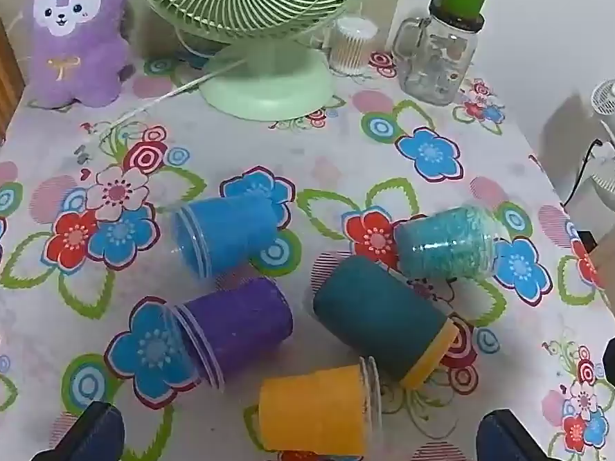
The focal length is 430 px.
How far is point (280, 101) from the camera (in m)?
0.474
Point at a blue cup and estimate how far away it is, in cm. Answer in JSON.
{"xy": [217, 234], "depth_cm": 32.5}
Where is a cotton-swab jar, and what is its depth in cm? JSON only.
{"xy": [352, 34], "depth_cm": 48.4}
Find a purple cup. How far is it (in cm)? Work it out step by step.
Location: (229, 327)
Endpoints: (222, 290), (253, 362)
Size in the image = sqrt((253 - 222)^2 + (362 - 290)^2) = 78 px
Physical size ≈ 5.7 cm
Distance from the camera = focal length * physical size / size in the image = 430 * 5.7 / 78 = 31.4 cm
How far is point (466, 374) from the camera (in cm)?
35.1
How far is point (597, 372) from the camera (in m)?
0.362
